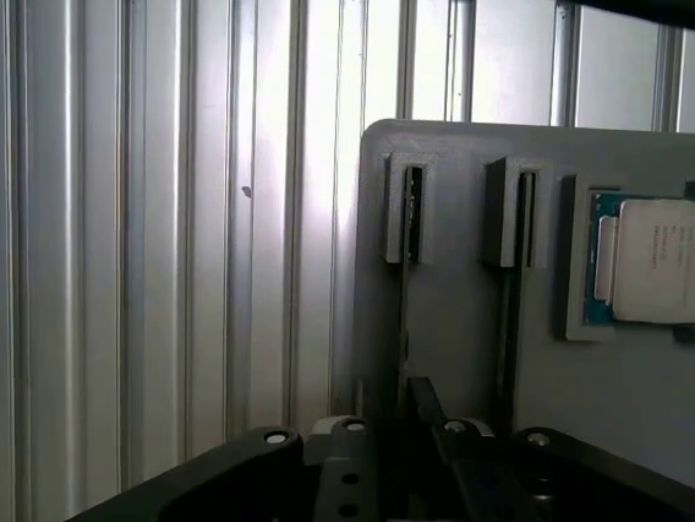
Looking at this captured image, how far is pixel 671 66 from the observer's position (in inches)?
6.92

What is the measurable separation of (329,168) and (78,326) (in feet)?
0.364

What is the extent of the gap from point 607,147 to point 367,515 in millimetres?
154

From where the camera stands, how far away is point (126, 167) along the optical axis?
7.00 inches

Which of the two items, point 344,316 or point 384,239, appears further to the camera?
point 344,316

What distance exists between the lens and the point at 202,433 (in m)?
0.185

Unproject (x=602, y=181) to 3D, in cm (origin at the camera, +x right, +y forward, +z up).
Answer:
(8.6, 16.0, 2.7)

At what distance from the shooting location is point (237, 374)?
7.25 inches

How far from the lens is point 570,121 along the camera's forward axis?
176 millimetres

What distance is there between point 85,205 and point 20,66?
0.055m

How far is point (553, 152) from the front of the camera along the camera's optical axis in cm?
17.0

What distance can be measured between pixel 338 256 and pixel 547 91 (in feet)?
0.323

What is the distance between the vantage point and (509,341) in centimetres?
16.9

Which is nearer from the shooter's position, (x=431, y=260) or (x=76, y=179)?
(x=431, y=260)

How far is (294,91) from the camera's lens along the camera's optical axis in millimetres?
176

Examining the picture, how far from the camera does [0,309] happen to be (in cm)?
18.1

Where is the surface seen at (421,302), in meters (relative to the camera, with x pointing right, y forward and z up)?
(0.027, 0.174, -0.015)

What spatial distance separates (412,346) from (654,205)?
0.311 feet

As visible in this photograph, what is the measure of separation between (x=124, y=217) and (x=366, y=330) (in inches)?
3.89

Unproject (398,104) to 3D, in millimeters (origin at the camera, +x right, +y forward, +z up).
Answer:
(19, 176, 57)
